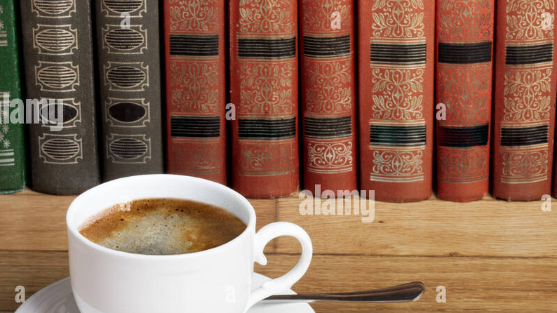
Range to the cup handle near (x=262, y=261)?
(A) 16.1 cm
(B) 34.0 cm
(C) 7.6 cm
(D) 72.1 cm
(D)

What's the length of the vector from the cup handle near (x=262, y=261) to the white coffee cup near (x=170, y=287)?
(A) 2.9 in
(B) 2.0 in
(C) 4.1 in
(A)

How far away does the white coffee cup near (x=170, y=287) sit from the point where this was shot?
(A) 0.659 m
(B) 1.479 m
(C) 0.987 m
(A)

